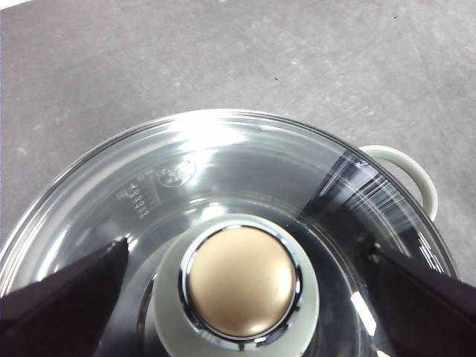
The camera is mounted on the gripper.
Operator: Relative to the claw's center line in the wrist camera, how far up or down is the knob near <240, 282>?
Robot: 0.6 centimetres down
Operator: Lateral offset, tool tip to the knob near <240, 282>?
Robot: 0.1 centimetres left
